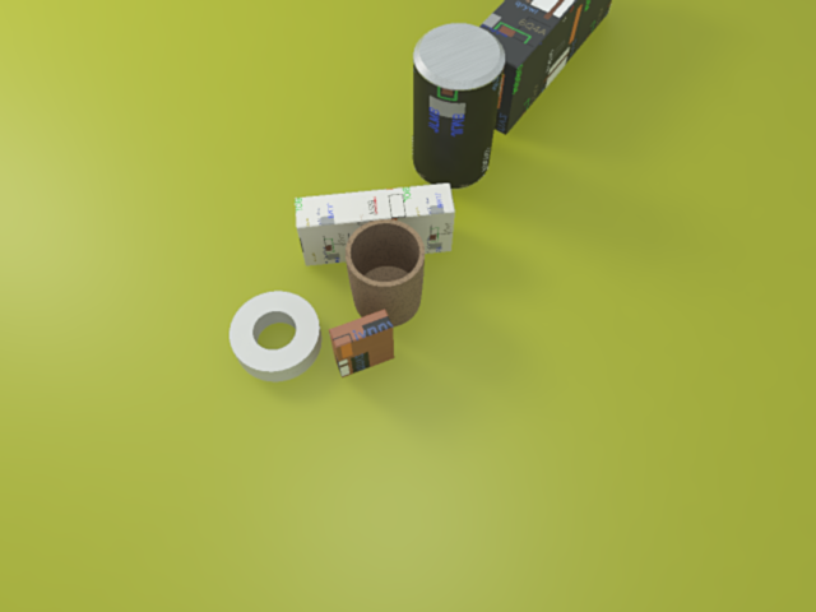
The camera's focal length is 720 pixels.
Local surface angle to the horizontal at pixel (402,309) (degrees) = 88
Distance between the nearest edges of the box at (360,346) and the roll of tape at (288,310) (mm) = 14
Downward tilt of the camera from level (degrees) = 62
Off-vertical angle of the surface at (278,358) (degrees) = 90
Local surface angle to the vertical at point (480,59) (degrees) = 90
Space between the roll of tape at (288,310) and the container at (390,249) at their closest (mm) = 30
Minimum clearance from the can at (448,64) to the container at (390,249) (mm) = 84
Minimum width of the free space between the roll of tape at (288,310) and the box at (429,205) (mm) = 36
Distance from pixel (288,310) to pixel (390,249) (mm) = 89
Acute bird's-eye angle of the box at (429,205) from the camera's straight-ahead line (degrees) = 83
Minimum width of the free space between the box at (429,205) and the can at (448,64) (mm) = 32
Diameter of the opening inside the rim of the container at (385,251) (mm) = 49
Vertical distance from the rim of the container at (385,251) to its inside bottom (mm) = 57
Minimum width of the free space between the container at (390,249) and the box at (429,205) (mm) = 8
